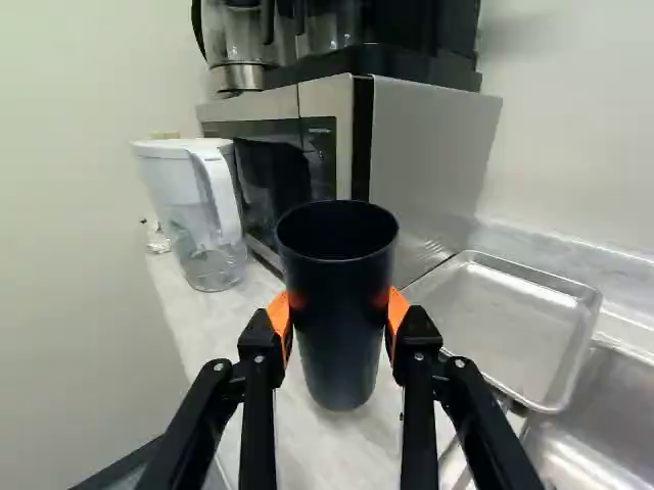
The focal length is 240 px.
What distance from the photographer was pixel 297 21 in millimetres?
364

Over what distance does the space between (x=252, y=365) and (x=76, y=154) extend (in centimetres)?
78.8

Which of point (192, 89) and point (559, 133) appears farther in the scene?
point (192, 89)

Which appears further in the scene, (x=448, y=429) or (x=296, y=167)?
(x=296, y=167)

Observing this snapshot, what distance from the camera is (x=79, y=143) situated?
0.557 meters

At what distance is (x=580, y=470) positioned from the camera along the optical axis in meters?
0.227

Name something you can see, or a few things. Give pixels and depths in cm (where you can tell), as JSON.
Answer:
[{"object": "sink", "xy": [603, 419]}, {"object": "dark cup", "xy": [337, 307], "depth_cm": 13.4}, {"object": "microwave", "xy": [424, 164], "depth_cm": 32.5}, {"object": "shallow metal tray", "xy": [501, 322], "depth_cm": 38.0}]

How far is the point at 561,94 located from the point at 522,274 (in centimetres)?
32.4

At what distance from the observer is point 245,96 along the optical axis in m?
0.355

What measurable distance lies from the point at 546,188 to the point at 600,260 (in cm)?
15.8

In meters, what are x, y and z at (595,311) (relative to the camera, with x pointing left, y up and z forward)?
(-0.409, -0.085, 0.375)

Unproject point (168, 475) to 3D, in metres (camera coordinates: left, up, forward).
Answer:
(0.056, -0.072, 0.078)

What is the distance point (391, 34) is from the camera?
33.3 centimetres

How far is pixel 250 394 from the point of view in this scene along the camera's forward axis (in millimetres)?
107

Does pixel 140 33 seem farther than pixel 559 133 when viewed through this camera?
Yes

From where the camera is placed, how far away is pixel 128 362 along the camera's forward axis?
2.664 feet

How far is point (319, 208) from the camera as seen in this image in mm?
169

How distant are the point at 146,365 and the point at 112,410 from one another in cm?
19.6
